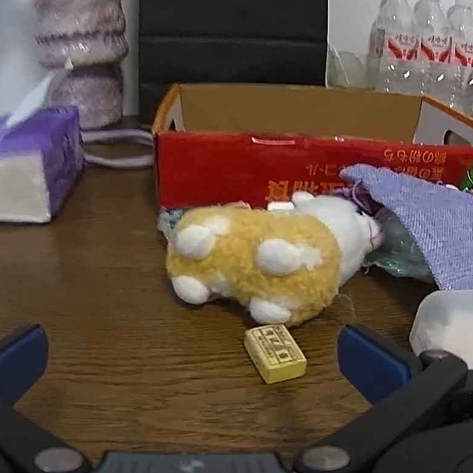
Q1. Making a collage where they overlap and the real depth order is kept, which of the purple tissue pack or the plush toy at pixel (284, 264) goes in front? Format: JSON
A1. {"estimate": "the plush toy"}

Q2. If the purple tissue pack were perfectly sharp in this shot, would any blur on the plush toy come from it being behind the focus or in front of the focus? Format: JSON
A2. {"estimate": "in front of the focus"}

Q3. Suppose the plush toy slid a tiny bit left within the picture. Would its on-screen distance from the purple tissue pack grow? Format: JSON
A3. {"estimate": "no"}

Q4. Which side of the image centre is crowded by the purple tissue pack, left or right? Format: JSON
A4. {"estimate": "left"}

